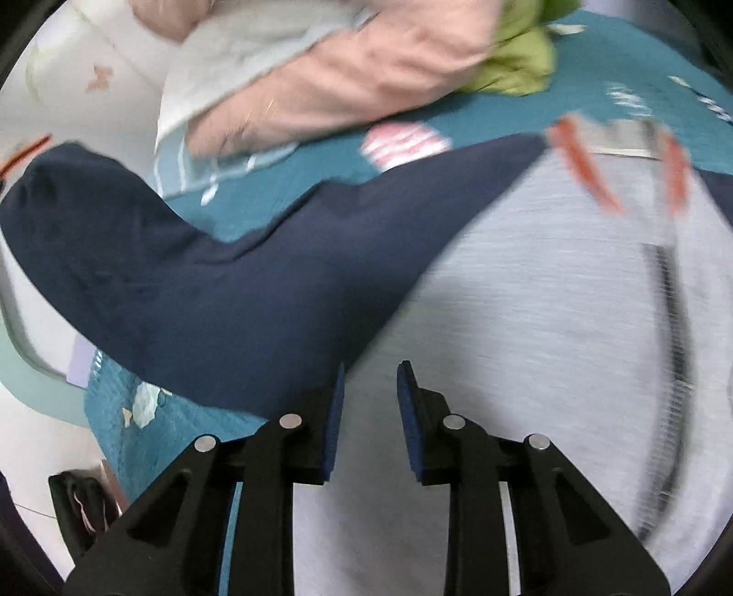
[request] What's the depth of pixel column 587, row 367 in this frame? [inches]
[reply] 4.5
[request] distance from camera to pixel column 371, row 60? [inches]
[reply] 7.3
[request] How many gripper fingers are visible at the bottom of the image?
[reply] Two fingers.
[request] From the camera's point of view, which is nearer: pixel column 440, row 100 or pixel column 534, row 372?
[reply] pixel column 534, row 372
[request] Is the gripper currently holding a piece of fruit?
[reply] No, it is not.
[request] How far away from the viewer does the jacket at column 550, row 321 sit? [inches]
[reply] 5.2
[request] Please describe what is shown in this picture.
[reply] The picture shows a grey garment with dark navy sleeves and a zipper laid on a teal patterned surface, with a gripper in the foreground and other fabric items behind it.
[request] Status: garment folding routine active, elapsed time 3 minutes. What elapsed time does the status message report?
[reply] The reported elapsed time is 3 minutes.
